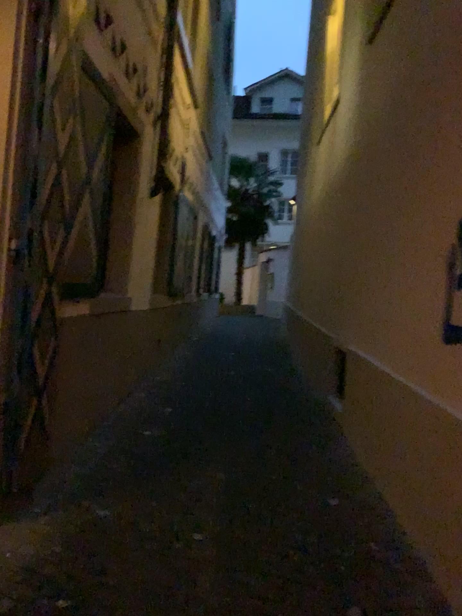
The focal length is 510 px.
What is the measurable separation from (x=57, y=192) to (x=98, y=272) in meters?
1.29

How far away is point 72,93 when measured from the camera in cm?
270

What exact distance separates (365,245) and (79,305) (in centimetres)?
234

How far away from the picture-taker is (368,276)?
4086mm

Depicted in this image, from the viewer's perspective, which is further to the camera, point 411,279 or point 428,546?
point 411,279

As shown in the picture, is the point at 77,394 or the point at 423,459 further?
the point at 77,394

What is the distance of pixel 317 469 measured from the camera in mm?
3551

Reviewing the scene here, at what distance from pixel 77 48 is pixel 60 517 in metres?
2.49

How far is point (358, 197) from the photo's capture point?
462cm

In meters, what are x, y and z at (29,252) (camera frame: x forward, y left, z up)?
(2.49, 0.98, 0.24)

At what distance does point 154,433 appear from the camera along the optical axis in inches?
164

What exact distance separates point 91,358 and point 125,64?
233 centimetres

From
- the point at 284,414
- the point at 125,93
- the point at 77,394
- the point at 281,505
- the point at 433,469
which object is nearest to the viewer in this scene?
the point at 433,469

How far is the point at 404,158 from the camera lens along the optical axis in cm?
333

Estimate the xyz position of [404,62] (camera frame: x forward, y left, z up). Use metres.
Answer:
(3.46, -1.18, 1.62)

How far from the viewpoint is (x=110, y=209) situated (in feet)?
14.8

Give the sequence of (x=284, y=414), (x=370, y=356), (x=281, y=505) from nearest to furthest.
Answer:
(x=281, y=505)
(x=370, y=356)
(x=284, y=414)

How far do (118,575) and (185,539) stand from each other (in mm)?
425

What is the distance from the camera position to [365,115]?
4562 mm

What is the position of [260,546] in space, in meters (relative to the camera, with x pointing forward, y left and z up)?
(2.55, -0.15, -1.23)

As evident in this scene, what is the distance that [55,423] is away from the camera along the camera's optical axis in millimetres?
3166

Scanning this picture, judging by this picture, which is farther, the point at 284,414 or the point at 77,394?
the point at 284,414

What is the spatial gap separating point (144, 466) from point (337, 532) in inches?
55.3
